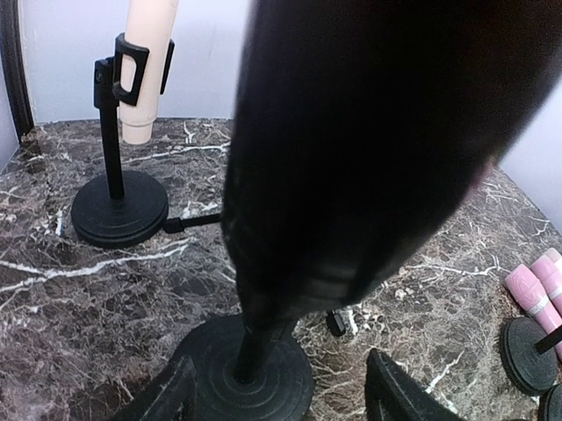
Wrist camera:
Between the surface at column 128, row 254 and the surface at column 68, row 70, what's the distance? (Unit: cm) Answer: ~37.2cm
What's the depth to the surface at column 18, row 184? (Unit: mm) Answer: ~295mm
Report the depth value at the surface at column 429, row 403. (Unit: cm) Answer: ~5.7cm
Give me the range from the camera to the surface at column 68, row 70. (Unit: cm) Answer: ~39.2cm
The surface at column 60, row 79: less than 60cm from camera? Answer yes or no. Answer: yes
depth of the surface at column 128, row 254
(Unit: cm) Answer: ~26.8cm
